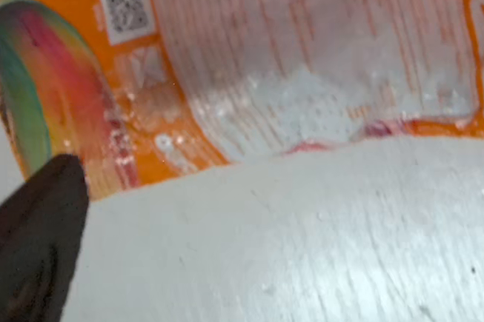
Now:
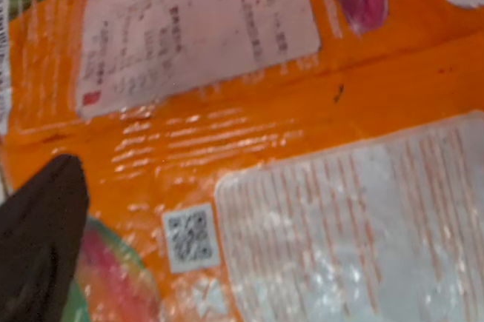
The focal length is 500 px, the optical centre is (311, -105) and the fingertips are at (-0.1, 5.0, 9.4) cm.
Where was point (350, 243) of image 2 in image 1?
[282, 5]
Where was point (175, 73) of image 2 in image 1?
out of view
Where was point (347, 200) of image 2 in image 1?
out of view
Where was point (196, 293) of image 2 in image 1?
[135, 62]
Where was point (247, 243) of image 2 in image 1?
[181, 11]
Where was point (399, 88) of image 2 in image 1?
out of view
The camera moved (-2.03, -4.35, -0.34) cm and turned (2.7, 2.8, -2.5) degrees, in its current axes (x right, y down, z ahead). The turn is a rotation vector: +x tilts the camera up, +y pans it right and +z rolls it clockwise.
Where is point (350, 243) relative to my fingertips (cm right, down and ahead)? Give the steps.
Same point in image 1: (282, 5)
Lens distortion: small
With the camera's turn undone = (282, 5) rotated by (-2.7, -2.8, 2.5) degrees = (252, 29)
Parallax in y = 29 − 243 = -214 px
Pixels from centre = 29 − (-105) = 134 px
Depth = (focal length × move down − pixels from centre × move ahead) / parallax = (500 × (-4.35) − 134 × (-0.34)) / (-214) = (-2175 − (-45.56)) / (-214) = -2129.44 / (-214) = 10.0 cm
Right of the camera ≈ 0.8 cm
Down from the camera ≈ 6.5 cm
Offset = (right, down, depth) − fingertips = (0.8, 6.5, 10.0) − (-0.1, 5.0, 9.4) = (0.9, 1.5, 0.6) cm
If I closed now, would that point be between the fingertips? maybe
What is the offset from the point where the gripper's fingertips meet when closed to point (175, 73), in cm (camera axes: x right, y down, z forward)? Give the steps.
Same point in image 1: out of view, so can't triangulate
Depth by eye ≈ 11.1 cm
Right of the camera ≈ -3.0 cm
Down from the camera ≈ 3.7 cm
Offset = (right, down, depth) − fingertips = (-3.0, 3.7, 11.1) − (-0.1, 5.0, 9.4) = (-2.9, -1.3, 1.7) cm
If I closed now, would that point be between the fingertips? no
